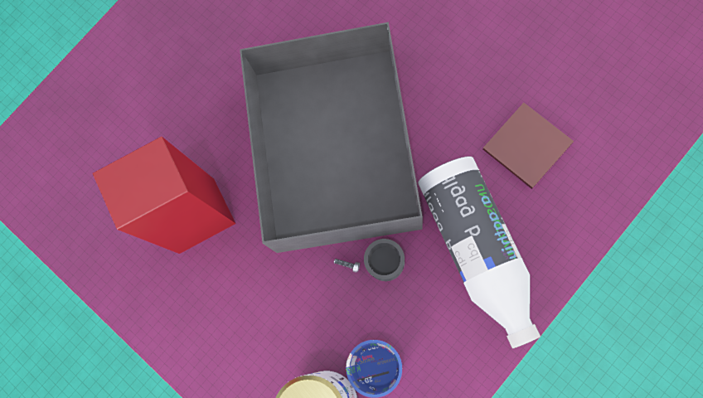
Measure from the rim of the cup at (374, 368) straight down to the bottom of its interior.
4.0 cm

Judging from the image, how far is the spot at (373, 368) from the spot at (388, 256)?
12.0 cm

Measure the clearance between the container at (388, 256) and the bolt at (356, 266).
0.7 cm

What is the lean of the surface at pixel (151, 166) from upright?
90°

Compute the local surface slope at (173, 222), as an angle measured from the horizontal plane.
90°

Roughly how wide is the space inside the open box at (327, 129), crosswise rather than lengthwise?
16.1 cm

